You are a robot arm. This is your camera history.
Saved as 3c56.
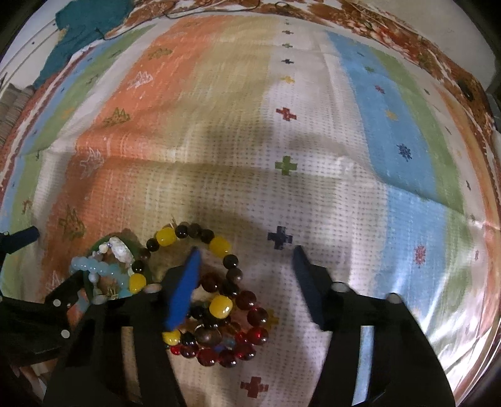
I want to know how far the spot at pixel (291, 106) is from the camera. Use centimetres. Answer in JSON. {"result_cm": 16.4}
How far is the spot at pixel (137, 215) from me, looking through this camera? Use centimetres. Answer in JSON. {"result_cm": 13.1}
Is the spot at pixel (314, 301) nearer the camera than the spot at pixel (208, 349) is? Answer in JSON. {"result": true}
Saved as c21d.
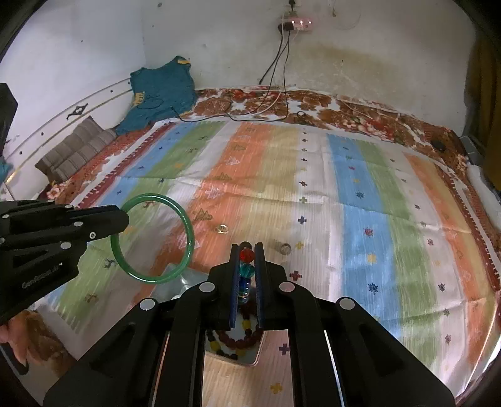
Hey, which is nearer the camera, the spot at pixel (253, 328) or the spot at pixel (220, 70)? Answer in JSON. {"result": "spot at pixel (253, 328)"}
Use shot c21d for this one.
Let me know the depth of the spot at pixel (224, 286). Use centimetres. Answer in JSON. {"result_cm": 8.1}
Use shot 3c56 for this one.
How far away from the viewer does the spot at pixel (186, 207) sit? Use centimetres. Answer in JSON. {"result_cm": 13.3}
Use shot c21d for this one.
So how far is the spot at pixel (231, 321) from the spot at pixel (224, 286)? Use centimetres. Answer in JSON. {"result_cm": 1.8}
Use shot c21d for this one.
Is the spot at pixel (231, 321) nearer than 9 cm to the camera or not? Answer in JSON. {"result": true}
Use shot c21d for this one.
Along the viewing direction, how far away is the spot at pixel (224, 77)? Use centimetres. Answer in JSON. {"result_cm": 93.1}
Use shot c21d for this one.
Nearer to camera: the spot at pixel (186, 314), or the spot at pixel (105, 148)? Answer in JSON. {"result": "spot at pixel (186, 314)"}
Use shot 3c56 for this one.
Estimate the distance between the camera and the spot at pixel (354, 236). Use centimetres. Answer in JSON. {"result_cm": 12.4}
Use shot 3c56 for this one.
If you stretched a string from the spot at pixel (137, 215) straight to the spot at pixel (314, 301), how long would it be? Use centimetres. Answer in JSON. {"result_cm": 13.3}
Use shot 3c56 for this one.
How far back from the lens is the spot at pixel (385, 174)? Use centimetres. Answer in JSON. {"result_cm": 14.5}
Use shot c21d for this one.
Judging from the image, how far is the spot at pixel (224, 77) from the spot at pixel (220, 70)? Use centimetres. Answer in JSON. {"result_cm": 5.1}
